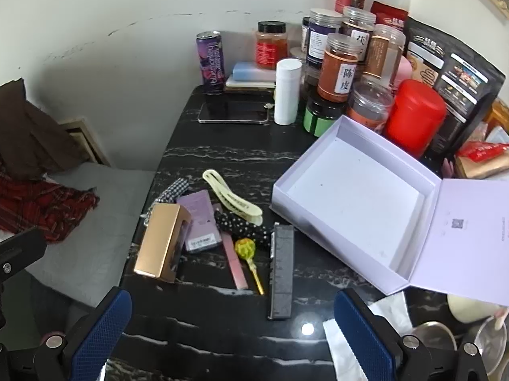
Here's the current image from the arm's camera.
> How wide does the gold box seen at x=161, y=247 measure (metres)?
roughly 0.053 m
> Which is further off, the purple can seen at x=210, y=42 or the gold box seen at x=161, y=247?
Farther: the purple can
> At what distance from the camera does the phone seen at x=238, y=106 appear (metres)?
Somewhere near 0.493 m.
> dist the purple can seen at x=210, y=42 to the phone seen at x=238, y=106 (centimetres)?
They're about 16.3 cm apart.
